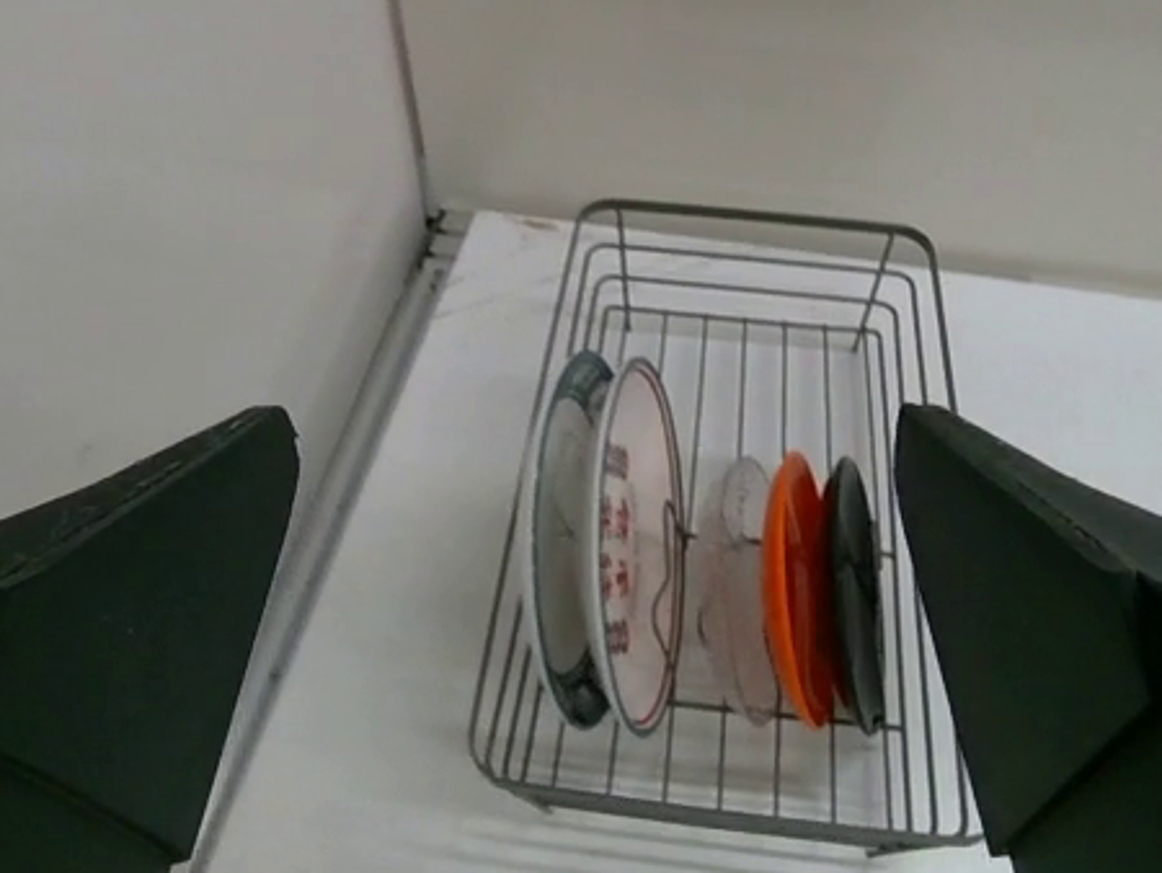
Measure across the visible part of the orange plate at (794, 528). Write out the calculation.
True span ≈ 13.7 cm
Edge pixels: (791, 453), (803, 721)
Apparent span = √((803 − 791)² + (721 − 453)²) = 268 px
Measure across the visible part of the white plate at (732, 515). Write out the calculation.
True span ≈ 12.5 cm
Edge pixels: (730, 469), (739, 711)
Apparent span = √((739 − 730)² + (711 − 469)²) = 242 px
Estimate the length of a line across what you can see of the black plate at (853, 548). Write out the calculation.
True span ≈ 14.2 cm
Edge pixels: (845, 458), (866, 731)
Apparent span = √((866 − 845)² + (731 − 458)²) = 274 px
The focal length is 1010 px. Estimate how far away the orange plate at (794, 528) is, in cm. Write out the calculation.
Depth = focal length × true span / apparent span = 1010 × 13.7 / 268 = 51.6 cm
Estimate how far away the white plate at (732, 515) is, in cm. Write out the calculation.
Depth = focal length × true span / apparent span = 1010 × 12.5 / 242 = 52.2 cm
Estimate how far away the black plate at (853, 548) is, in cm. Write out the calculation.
Depth = focal length × true span / apparent span = 1010 × 14.2 / 274 = 52.3 cm
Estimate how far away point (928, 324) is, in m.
0.79
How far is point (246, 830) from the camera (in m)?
0.54
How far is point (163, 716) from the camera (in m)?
0.11
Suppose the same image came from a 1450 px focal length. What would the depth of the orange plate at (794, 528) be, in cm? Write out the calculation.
Depth = focal length × true span / apparent span = 1450 × 13.7 / 268 = 74.1 cm
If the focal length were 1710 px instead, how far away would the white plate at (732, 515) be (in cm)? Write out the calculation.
Depth = focal length × true span / apparent span = 1710 × 12.5 / 242 = 88.3 cm
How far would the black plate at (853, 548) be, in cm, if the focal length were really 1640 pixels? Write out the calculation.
Depth = focal length × true span / apparent span = 1640 × 14.2 / 274 = 85.0 cm
